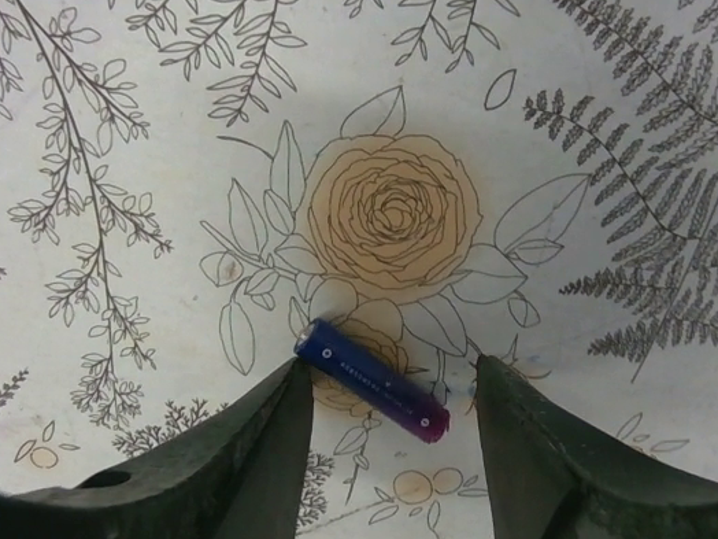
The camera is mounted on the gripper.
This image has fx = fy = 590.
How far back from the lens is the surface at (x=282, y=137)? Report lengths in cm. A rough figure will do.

13 centimetres

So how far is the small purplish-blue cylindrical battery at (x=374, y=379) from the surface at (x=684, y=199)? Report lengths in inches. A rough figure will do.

3 inches

